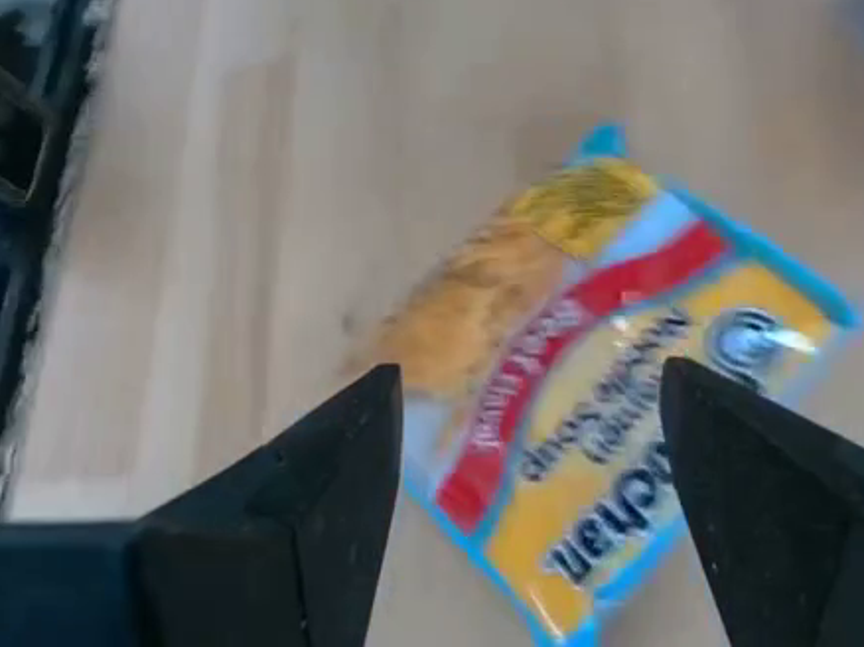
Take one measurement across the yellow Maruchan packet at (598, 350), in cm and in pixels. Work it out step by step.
Real size ≈ 12.6 cm
Edge pixels: (447, 532), (715, 211)
Size in pixels = √((715 − 447)² + (532 − 211)²) = 418 px
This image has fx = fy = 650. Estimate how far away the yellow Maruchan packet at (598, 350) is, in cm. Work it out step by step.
Distance = focal length × real size / size in pixels = 650 × 12.6 / 418 = 19.6 cm
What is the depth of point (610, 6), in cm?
27.7
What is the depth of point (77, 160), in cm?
27.9
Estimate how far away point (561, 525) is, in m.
0.173
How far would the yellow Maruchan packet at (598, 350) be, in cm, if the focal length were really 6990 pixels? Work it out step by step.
Distance = focal length × real size / size in pixels = 6990 × 12.6 / 418 = 210.7 cm
